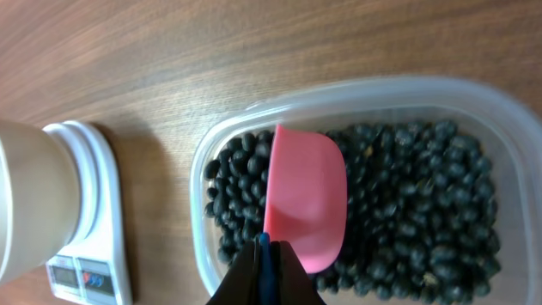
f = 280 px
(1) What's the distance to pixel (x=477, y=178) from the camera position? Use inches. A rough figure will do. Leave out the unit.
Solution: 5
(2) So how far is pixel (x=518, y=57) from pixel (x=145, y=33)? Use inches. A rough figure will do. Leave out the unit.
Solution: 12
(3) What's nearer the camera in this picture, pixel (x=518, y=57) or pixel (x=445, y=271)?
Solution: pixel (x=445, y=271)
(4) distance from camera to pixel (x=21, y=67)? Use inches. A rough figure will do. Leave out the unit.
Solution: 17
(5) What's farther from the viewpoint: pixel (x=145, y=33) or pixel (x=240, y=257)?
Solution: pixel (x=145, y=33)
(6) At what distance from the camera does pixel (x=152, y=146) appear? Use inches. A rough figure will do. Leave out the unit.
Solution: 11
